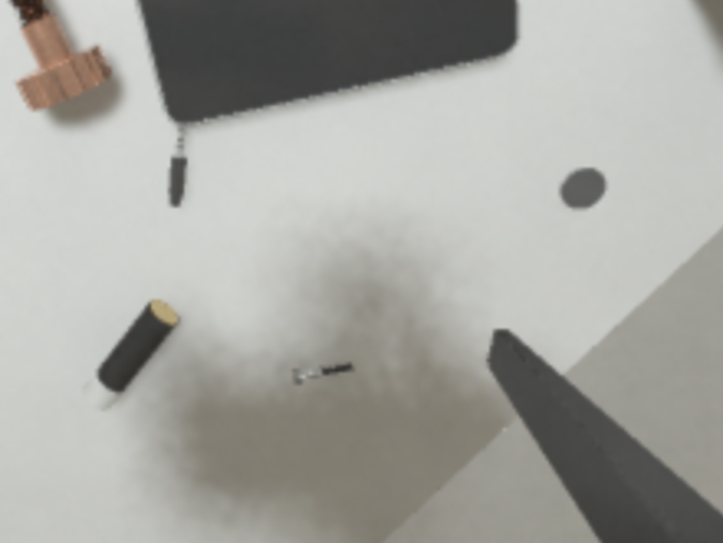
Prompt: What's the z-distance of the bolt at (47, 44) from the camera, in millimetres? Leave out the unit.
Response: 225

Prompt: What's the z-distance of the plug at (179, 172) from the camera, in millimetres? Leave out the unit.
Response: 282

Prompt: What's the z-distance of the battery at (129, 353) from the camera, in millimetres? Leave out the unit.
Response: 310

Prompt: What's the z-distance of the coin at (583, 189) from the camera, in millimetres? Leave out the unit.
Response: 335

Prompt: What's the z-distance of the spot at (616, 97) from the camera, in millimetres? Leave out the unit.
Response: 319

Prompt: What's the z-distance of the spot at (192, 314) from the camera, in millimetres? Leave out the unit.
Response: 326

